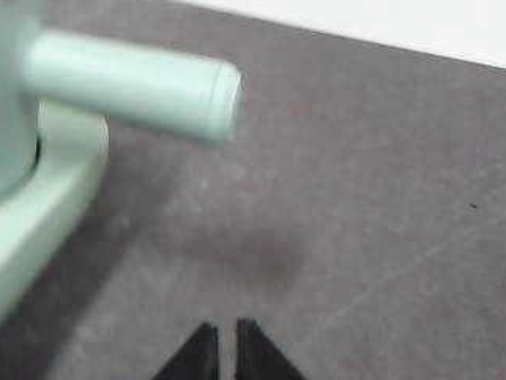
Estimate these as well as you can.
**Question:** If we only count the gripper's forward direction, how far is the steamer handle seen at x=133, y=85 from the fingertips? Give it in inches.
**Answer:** 5.9 inches from the fingertips.

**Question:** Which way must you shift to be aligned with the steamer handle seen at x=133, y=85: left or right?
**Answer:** Left, judging by the image.

